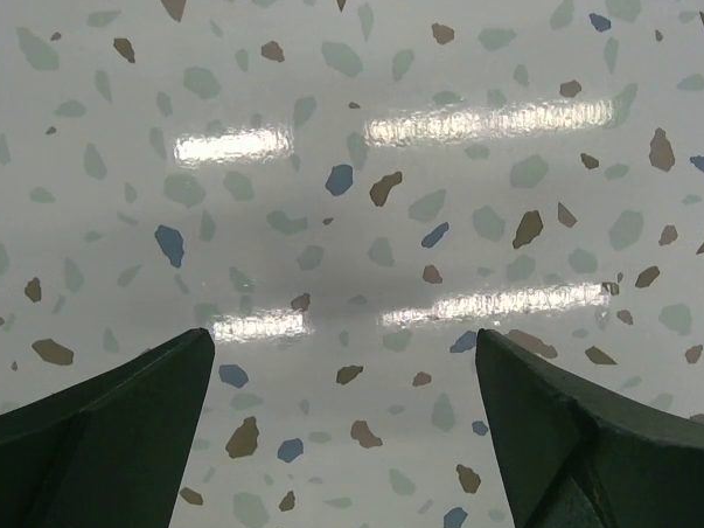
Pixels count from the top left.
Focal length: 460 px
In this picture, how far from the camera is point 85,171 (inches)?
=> Approximately 8.7 in.
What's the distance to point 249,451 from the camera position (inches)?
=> Approximately 9.6 in.
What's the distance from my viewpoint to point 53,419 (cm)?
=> Approximately 7.8 cm.
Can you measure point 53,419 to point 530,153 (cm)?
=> Approximately 21.0 cm.
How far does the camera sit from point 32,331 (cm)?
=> Approximately 23.5 cm.
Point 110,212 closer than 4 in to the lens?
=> No.
